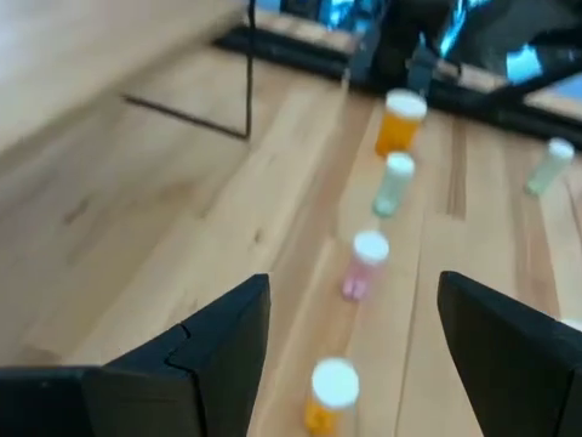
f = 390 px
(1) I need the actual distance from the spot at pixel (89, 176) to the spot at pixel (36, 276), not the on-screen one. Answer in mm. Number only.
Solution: 115
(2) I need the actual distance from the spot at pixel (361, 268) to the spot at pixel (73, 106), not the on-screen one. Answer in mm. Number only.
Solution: 204
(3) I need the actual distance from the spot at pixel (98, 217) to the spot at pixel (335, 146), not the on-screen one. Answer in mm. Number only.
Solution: 263
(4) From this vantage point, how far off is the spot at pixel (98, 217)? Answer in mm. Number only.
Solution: 355
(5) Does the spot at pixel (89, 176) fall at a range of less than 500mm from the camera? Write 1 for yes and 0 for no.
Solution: 1
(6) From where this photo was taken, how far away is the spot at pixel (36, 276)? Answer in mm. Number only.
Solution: 309
